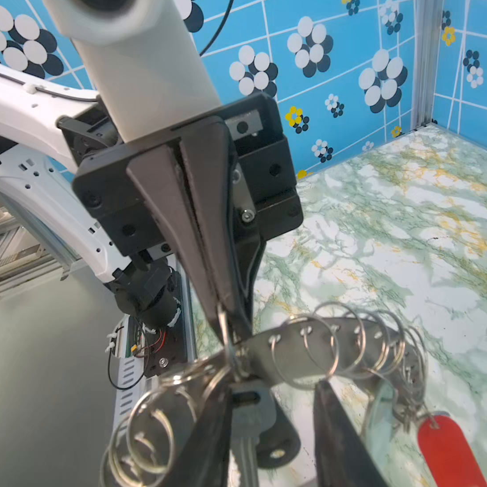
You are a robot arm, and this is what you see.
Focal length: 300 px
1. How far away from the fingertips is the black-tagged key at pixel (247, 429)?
Around 13 millimetres, I'd say.
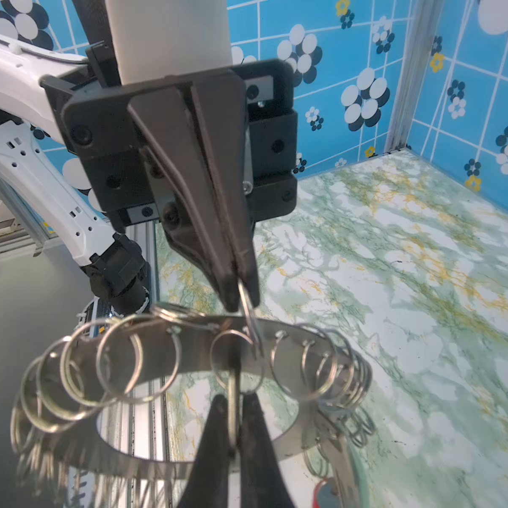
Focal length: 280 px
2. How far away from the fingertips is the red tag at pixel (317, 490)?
Around 329 millimetres, I'd say.
